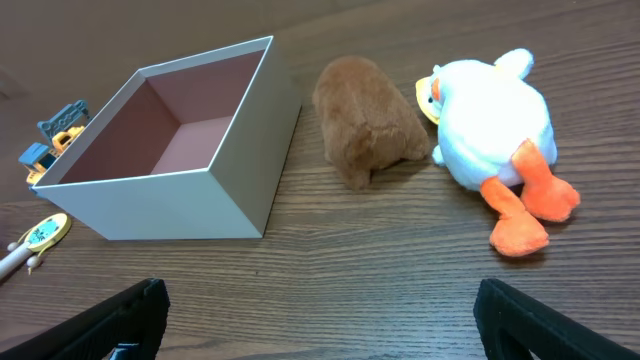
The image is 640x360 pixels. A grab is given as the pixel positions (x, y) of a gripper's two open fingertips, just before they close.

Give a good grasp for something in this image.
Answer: [[312, 132], [413, 94]]

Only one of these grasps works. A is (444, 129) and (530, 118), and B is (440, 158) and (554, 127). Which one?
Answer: B

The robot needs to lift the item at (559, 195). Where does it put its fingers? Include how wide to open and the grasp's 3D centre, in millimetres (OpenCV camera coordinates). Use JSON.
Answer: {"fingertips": [[425, 132], [553, 114]], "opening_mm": 87, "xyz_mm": [126, -41, 240]}

